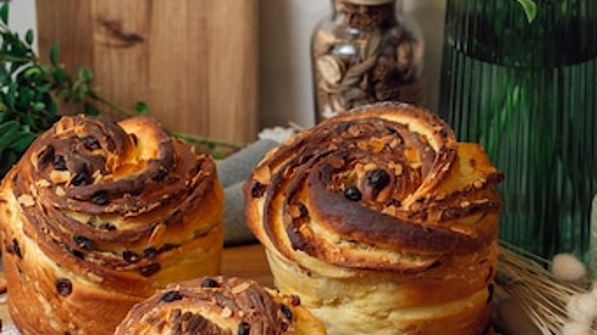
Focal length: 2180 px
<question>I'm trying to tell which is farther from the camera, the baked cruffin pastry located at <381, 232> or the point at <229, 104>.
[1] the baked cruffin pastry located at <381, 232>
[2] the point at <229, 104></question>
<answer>2</answer>
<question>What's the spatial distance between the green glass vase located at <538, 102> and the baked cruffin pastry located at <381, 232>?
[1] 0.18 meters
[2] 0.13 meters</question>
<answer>1</answer>
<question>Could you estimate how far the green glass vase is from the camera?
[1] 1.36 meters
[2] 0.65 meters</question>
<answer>1</answer>
